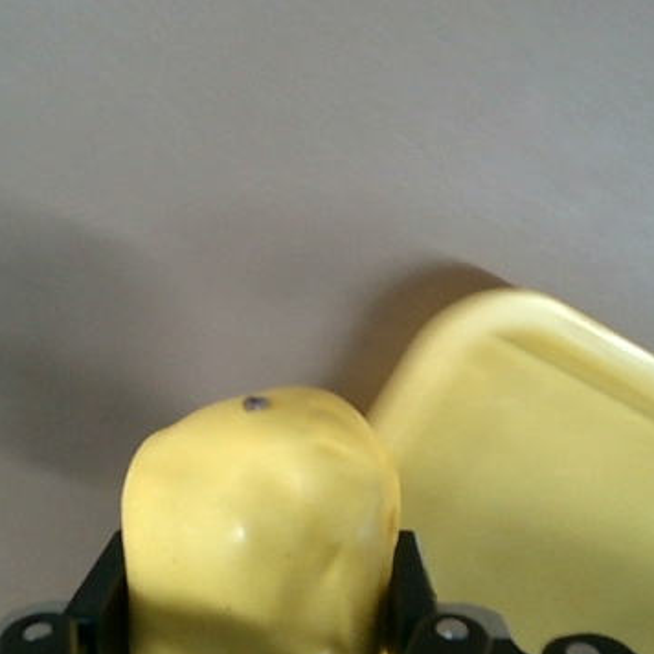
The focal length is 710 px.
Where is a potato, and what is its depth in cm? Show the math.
Location: (254, 572)
Edge pixels: (125, 575), (390, 575)
Size in the image = 390 - 125 = 265 px
Real size: about 5.0 cm
Depth = focal length * real size / size in the image = 710 * 5.0 / 265 = 13.4 cm
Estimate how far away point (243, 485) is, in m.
0.125
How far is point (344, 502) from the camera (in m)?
0.127
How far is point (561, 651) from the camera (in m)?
0.109
